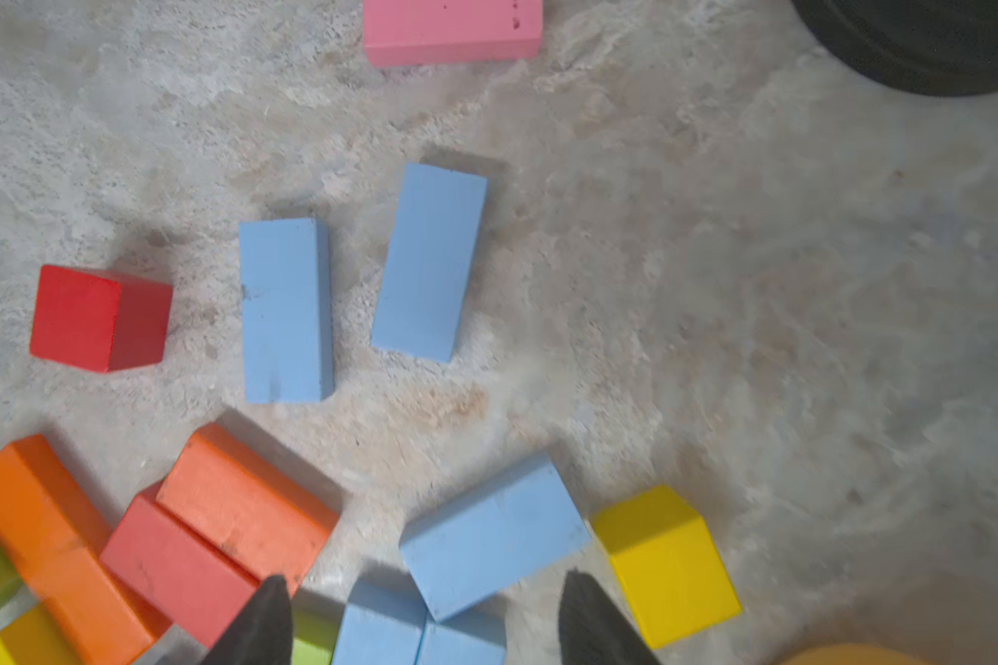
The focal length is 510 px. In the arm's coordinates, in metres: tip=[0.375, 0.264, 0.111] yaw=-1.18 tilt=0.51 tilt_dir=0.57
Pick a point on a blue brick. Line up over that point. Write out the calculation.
Blue brick: at (495, 533)
Going straight down, the gripper lands at: (455, 459)
Gap right in the image ≈ 0.014 m
Gap up in the image ≈ -0.020 m
Image right, in the arm's axes = (cos(yaw), sin(yaw)) = (cos(-1.18), sin(-1.18)) = (0.381, -0.925)
Image up, in the arm's axes = (-sin(yaw), cos(yaw)) = (0.925, 0.381)
Move = gap right × image right + gap up × image up = 0.014 × (0.381, -0.925) + (-0.020) × (0.925, 0.381) = (-0.013, -0.021) m
Goal = tip + move = (0.375, 0.264) + (-0.013, -0.021) = (0.362, 0.243) m
Length of the move = √((-0.013)² + (-0.021)²) = 0.025 m
Lined up already (within 0.02 m)? 0.025 ≥ 0.02, so no
